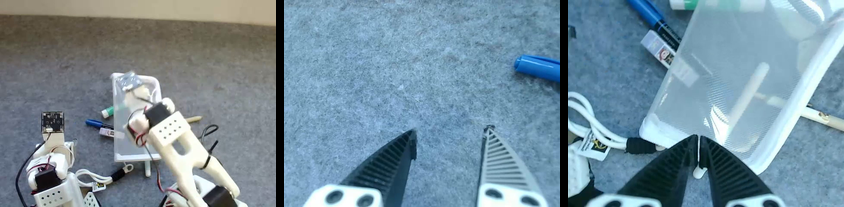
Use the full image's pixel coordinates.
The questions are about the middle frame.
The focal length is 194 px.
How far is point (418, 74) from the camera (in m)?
0.167
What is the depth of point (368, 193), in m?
0.072
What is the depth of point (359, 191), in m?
0.073
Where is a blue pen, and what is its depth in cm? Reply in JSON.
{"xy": [539, 67], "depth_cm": 13.7}
